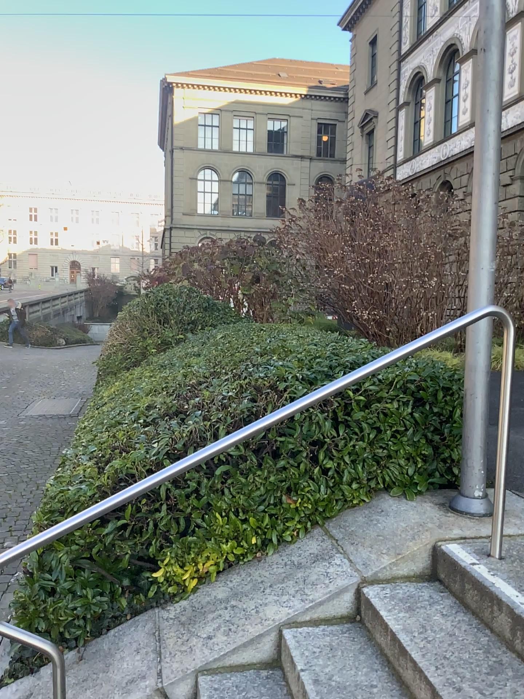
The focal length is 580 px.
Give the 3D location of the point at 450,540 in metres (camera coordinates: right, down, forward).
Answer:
(0.79, 0.82, 2.40)

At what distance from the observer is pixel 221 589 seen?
2.70 meters

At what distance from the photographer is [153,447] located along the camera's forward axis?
116 inches

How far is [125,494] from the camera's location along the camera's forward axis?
6.64ft

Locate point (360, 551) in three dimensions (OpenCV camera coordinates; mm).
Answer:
(437, 922, 2547)

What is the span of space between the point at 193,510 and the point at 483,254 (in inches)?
72.9

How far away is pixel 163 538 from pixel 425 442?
1494 mm

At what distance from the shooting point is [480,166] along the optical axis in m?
2.62

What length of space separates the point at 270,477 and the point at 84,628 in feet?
3.72

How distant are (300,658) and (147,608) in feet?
3.56

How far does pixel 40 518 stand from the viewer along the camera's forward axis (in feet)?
9.54

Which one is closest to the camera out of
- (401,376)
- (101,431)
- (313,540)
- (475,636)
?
(475,636)

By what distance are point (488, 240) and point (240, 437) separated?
4.72 ft

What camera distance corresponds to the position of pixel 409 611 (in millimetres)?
2105

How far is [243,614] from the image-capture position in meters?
2.46

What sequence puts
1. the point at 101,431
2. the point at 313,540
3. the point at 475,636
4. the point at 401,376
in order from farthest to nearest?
the point at 101,431, the point at 401,376, the point at 313,540, the point at 475,636

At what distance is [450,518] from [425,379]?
81 centimetres

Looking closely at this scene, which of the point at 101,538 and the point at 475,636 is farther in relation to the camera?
the point at 101,538

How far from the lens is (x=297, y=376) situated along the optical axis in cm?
345

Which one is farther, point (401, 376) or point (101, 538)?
point (401, 376)

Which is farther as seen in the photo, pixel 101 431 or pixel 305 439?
pixel 101 431

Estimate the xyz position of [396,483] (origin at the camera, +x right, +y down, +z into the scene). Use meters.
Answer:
(0.70, 0.73, 3.00)

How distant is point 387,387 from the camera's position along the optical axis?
10.1ft
